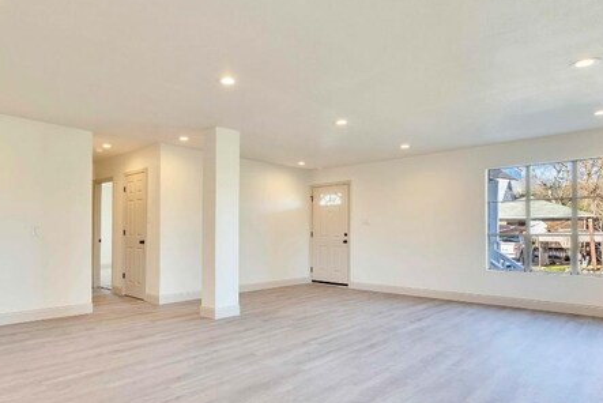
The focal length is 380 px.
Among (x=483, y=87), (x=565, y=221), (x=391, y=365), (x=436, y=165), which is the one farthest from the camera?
(x=436, y=165)

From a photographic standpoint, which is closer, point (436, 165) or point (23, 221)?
point (23, 221)

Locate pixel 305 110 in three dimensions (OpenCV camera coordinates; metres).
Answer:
(0.02, -1.08, 4.76)

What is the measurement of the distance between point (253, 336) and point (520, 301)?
4535 millimetres

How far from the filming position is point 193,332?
14.2 feet

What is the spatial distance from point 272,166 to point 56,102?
4773 mm

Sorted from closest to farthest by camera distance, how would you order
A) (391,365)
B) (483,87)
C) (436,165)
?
(391,365) < (483,87) < (436,165)

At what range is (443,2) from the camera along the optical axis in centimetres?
261

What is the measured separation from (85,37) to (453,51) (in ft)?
9.40

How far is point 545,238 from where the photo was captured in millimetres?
6442

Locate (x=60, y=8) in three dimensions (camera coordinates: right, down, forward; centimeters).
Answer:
(-158, -125, 244)

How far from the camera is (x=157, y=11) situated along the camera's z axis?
254 centimetres

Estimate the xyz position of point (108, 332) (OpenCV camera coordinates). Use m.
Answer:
(-2.28, 1.55, 4.20)

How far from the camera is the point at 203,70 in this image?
346 cm

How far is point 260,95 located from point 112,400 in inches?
124

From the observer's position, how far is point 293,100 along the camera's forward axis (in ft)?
14.3

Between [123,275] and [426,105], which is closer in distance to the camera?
[426,105]

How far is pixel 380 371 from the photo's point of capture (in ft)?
10.9

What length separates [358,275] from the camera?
8.27 meters

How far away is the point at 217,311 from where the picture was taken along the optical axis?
5.02 m

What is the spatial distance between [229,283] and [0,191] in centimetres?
316

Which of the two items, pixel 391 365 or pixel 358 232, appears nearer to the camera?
pixel 391 365

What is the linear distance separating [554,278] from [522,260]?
52 cm
